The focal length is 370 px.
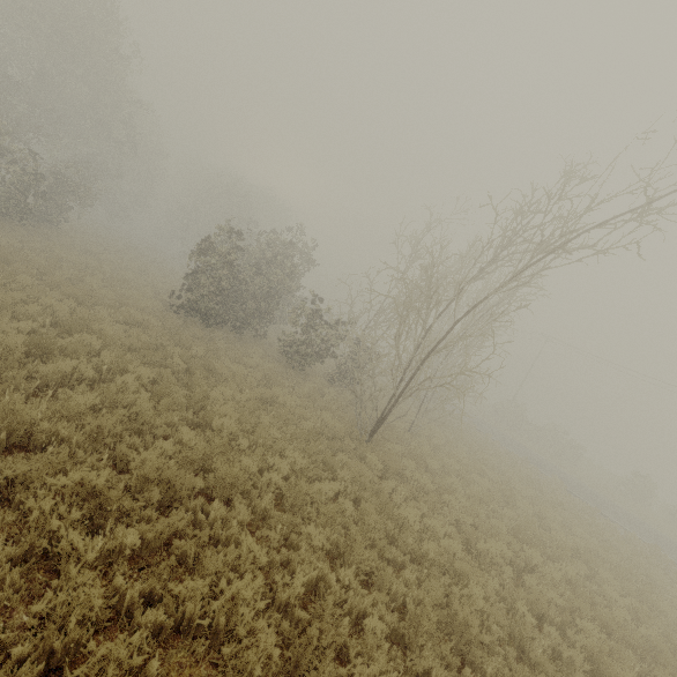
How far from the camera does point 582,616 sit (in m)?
7.80

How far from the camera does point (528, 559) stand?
9.46 m

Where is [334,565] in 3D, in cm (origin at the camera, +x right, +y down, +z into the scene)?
(-6, 388, 634)

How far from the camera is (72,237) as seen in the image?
2414 centimetres

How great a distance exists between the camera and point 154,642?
396 centimetres

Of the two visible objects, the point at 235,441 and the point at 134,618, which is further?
the point at 235,441

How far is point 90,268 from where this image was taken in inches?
718

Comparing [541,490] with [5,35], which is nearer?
[541,490]

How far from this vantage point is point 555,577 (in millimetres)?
8962

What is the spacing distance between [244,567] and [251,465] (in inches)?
97.0

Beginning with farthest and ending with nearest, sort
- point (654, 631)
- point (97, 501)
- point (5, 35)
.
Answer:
1. point (5, 35)
2. point (654, 631)
3. point (97, 501)

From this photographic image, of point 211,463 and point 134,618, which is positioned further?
point 211,463

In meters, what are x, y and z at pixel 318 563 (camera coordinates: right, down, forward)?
(-0.30, 3.41, 5.65)

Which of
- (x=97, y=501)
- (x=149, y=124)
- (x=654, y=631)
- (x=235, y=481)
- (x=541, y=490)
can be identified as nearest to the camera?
(x=97, y=501)

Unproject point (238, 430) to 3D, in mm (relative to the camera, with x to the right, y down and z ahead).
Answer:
(-2372, 2192, 8907)

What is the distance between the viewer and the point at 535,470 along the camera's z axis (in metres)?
22.5

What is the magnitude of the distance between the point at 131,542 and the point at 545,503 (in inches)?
647

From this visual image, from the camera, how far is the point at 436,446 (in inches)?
631

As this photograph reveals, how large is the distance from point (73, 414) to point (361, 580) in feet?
18.4

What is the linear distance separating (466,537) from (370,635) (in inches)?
237

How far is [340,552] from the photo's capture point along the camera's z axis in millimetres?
6556
